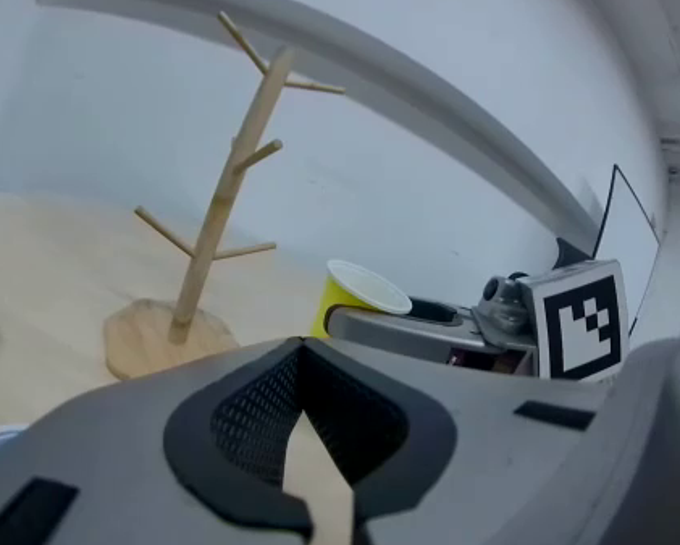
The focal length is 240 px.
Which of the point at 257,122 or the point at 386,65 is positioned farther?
the point at 386,65

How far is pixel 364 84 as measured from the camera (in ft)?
2.269

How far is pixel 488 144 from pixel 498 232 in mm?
400

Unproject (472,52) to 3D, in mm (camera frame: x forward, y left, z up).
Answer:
(586, -497, 712)

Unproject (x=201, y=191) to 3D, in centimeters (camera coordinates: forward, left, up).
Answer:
(69.7, 46.4, 25.7)

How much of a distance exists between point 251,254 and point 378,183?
20.21 inches

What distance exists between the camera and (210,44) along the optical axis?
0.511 m

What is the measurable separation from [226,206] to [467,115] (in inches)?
38.03

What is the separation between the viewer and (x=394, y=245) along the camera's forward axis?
940 mm

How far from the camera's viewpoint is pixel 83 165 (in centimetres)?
53.6

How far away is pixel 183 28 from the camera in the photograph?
45.6cm

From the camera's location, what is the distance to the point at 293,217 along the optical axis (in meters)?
0.808

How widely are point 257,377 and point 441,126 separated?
1.035 metres

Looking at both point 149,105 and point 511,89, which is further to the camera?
point 511,89

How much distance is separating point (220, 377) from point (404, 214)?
0.916m

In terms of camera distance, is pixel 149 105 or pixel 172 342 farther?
pixel 149 105

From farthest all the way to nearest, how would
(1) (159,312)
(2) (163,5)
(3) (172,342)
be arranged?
(2) (163,5) > (1) (159,312) > (3) (172,342)

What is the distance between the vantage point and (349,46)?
0.587 meters

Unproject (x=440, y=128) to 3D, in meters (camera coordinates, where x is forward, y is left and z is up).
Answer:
(0.816, -0.408, 0.532)

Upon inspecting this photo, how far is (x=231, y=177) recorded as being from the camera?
19.0 centimetres

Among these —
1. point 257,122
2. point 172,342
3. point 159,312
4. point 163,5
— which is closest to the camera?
point 257,122

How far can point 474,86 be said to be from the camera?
633 mm

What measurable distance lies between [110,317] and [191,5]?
103.5cm
